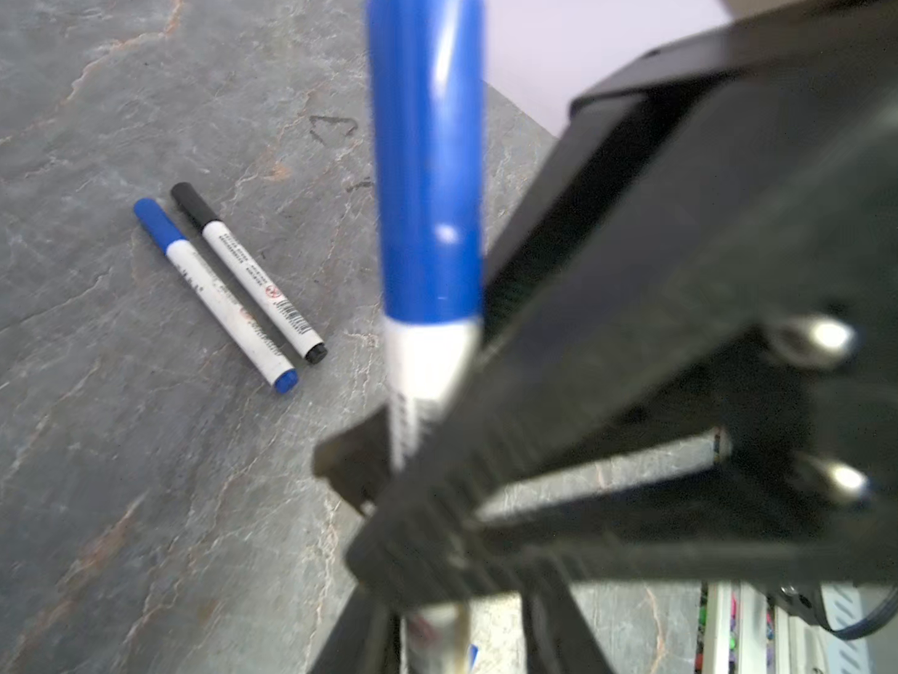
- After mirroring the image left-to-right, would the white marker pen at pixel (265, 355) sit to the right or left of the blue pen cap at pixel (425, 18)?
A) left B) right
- B
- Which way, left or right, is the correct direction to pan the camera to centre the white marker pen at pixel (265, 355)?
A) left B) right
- A
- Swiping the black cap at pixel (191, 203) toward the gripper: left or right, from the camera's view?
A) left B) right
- B
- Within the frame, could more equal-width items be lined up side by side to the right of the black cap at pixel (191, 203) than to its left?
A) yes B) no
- A
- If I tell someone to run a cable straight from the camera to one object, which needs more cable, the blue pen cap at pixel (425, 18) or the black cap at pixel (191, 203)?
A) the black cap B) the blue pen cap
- A
